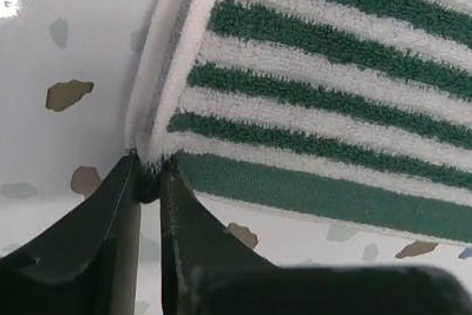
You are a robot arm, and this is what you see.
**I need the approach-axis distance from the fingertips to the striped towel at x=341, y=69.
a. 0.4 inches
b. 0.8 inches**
b. 0.8 inches

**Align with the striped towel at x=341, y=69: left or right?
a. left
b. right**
b. right

